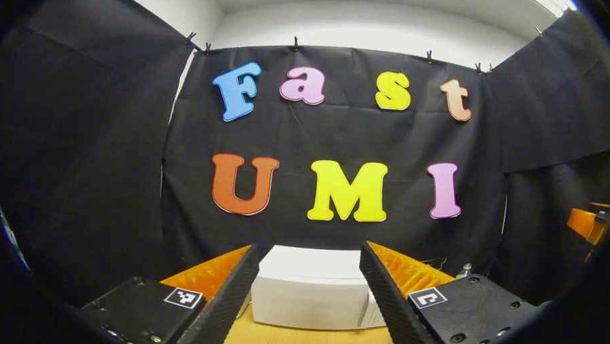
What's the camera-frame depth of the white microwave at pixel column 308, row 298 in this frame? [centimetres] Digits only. 42.1
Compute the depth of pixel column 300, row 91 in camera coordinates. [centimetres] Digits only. 96.5
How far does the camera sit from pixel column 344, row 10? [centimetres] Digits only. 138.0
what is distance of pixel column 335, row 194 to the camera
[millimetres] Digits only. 888
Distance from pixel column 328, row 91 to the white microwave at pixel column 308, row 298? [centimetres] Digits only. 94.7
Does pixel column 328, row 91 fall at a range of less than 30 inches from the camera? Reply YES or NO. NO.
